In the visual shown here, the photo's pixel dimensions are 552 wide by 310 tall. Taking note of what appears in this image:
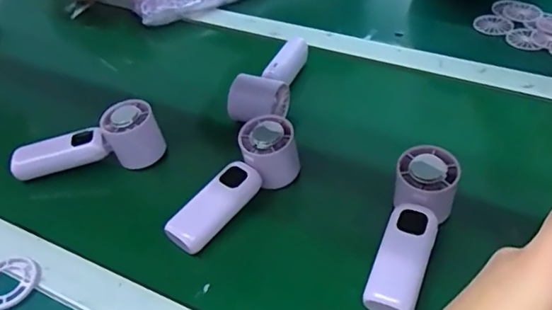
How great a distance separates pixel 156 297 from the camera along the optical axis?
446 mm

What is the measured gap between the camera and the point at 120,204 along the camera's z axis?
640mm

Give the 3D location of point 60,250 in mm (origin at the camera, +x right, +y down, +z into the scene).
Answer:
(-195, 86, 481)

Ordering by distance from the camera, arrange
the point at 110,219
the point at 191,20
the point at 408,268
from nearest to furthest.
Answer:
1. the point at 408,268
2. the point at 110,219
3. the point at 191,20

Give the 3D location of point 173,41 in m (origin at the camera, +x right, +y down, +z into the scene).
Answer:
(-0.165, -0.183, 0.853)

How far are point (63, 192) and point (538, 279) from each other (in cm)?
49.1

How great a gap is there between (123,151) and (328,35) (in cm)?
34.8

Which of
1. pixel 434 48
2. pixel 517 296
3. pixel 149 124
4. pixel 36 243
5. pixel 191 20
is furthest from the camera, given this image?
pixel 191 20

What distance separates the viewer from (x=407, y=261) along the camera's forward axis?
1.434 ft

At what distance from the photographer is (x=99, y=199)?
623 mm

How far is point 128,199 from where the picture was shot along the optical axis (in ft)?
2.107

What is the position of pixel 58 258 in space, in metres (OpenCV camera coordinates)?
(-0.196, 0.093, 0.477)

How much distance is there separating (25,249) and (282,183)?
0.813 feet

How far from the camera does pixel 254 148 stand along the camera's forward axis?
0.517 metres

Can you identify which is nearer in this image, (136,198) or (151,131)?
(151,131)

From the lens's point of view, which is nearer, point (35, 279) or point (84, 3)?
point (35, 279)

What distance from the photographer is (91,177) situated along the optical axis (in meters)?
0.607

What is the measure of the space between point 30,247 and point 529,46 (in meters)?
0.637

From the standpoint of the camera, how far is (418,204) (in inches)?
17.99

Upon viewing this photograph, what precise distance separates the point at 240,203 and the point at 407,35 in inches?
15.60

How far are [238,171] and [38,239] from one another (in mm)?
195

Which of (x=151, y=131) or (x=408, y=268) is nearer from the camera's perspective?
(x=408, y=268)

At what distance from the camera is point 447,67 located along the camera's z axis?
675 millimetres
